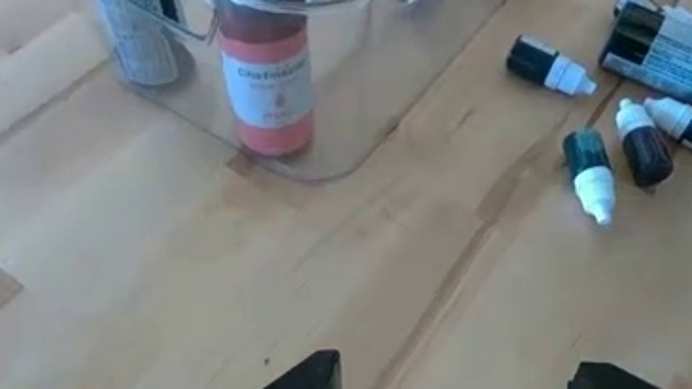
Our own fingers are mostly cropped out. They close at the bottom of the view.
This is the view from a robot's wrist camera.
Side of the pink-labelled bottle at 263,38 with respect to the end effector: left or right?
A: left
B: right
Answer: A: left
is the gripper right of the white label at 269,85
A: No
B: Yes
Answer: B: Yes
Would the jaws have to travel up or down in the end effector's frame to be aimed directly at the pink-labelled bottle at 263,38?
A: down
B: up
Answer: B: up
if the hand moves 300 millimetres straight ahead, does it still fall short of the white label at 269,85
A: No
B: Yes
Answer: A: No
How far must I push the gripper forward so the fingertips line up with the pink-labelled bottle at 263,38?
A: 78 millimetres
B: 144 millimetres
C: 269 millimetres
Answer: B: 144 millimetres
